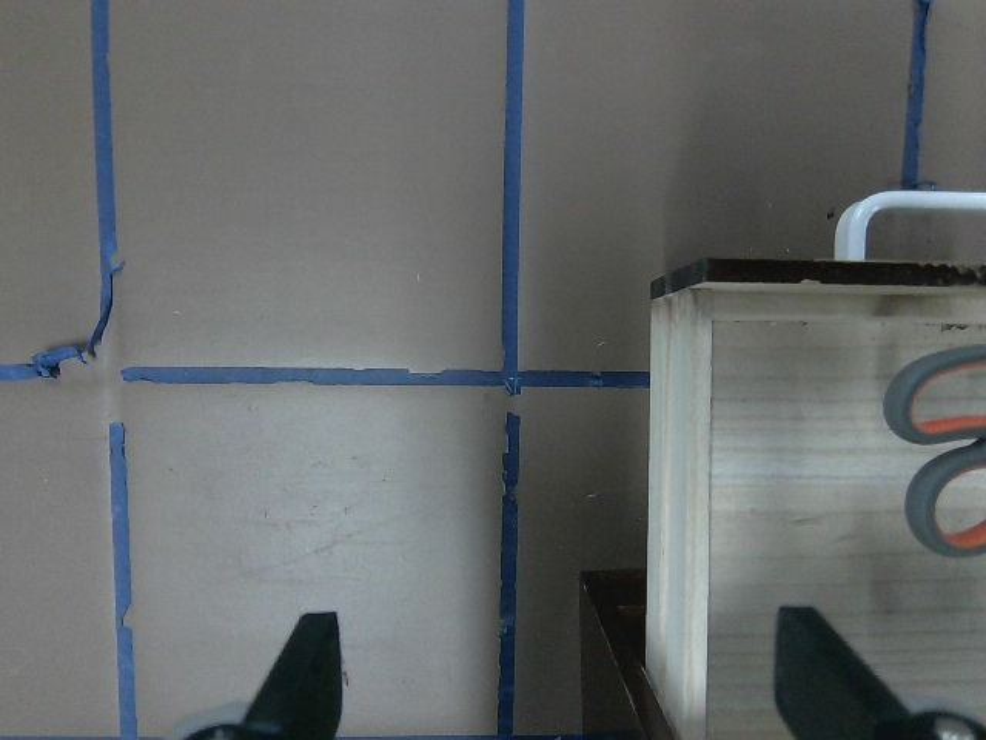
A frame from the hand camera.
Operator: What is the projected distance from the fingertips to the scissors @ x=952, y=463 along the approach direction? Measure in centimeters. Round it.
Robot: Approx. 17 centimeters.
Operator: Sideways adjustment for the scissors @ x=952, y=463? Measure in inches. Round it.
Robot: Right by 8 inches.
